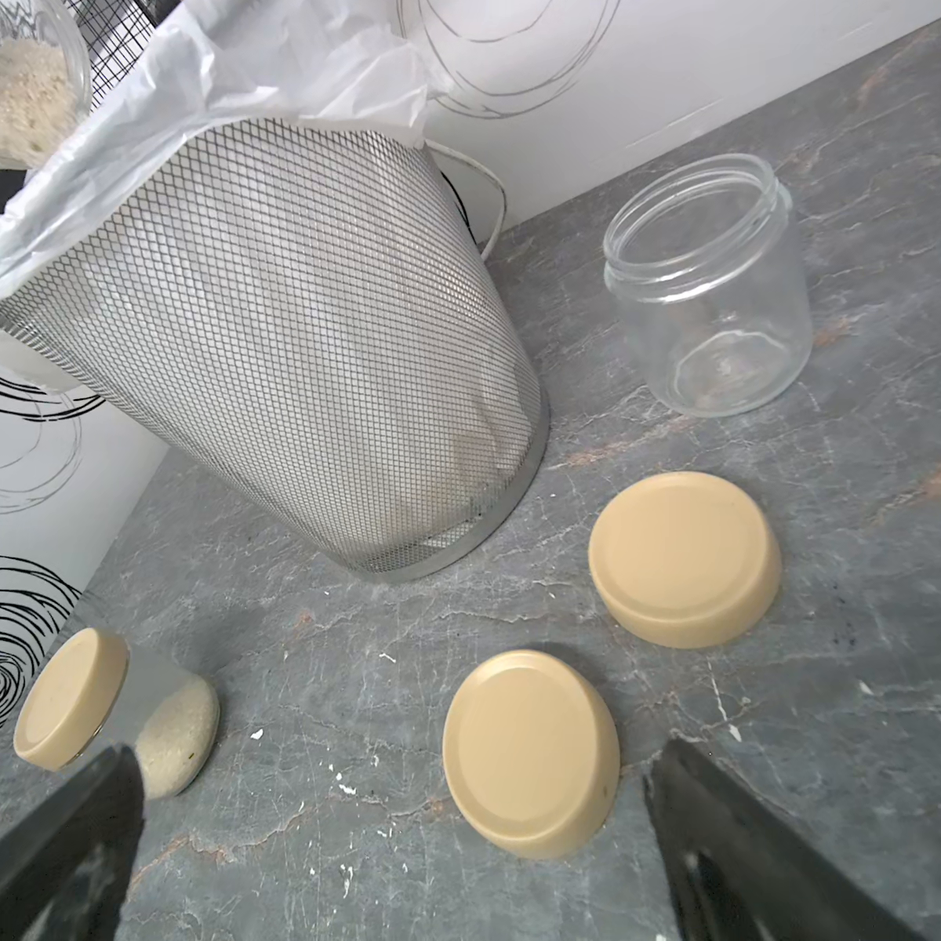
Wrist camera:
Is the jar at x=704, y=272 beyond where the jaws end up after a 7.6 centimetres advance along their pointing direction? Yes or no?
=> Yes.
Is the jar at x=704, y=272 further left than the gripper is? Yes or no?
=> No.
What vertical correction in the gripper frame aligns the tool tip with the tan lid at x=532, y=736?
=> Down by 12.7 centimetres.
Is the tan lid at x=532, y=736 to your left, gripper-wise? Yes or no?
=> No.
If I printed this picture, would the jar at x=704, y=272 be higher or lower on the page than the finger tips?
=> Higher.
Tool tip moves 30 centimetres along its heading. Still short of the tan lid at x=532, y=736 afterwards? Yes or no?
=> No.
